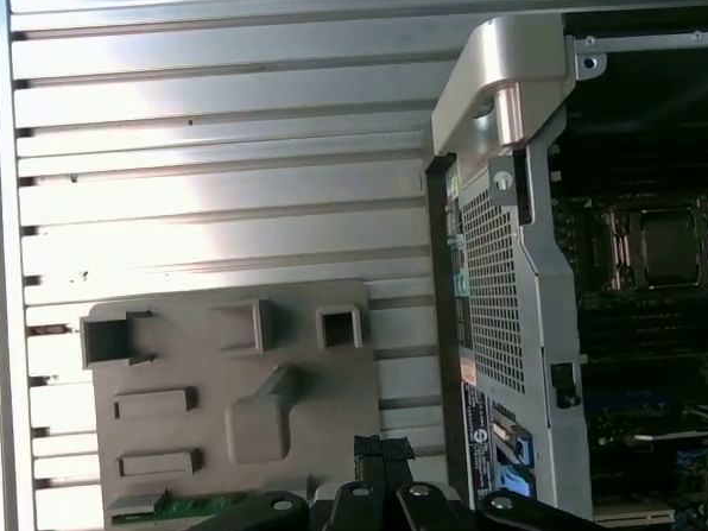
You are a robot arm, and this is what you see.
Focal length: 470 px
The grey plastic tray near (332,392) is less than 9 inches from camera, true? Answer: No
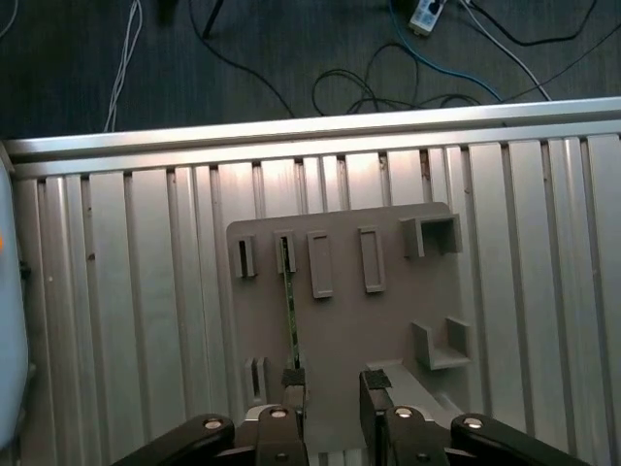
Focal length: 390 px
The grey tray near (340,330) is less than 6.9 inches from camera, true? Answer: No
